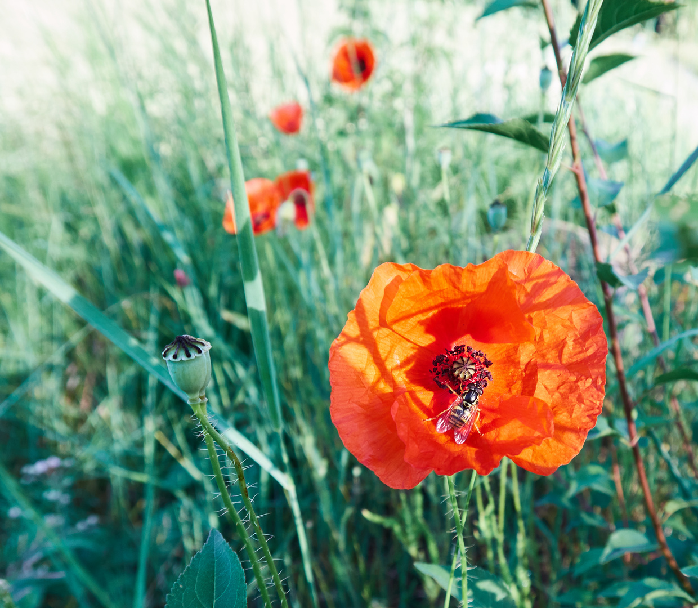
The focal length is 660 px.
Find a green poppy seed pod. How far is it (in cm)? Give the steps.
Position in the image: (189, 365)
Edges: (182, 336), (198, 401)
Span in pixels = sqrt((198 - 182)^2 + (401 - 336)^2) = 67 px
Physical span: about 1.6 cm
Depth = focal length * physical span / span in pixels = 660 * 1.6 / 67 = 15.8 cm
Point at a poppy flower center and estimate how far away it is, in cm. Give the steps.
Position in the image: (461, 369)
Edges: (431, 370), (491, 363)
Span in pixels = sqrt((491 - 431)^2 + (370 - 363)^2) = 60 px
Physical span: about 1.9 cm
Depth = focal length * physical span / span in pixels = 660 * 1.9 / 60 = 20.9 cm
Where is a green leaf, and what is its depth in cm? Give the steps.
Position in the image: (505, 129)
Edges: (441, 125), (549, 139)
Span in pixels = sqrt((549 - 441)^2 + (139 - 125)^2) = 109 px
Physical span: about 3.4 cm
Depth = focal length * physical span / span in pixels = 660 * 3.4 / 109 = 20.6 cm
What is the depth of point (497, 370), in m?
0.205
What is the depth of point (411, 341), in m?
0.201
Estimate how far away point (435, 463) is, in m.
0.171
